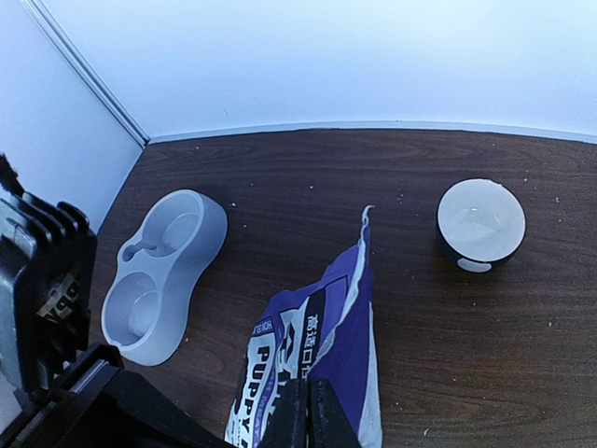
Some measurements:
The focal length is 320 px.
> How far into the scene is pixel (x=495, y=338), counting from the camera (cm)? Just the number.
31
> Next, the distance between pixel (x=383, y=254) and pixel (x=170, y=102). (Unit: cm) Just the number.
57
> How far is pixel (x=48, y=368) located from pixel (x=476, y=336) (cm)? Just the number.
39
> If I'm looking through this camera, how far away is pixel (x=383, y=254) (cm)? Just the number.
41
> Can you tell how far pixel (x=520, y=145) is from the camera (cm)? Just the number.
43
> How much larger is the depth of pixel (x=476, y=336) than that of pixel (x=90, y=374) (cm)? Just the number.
21
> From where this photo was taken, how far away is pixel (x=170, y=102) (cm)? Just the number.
64
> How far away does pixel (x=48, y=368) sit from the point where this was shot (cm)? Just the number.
6
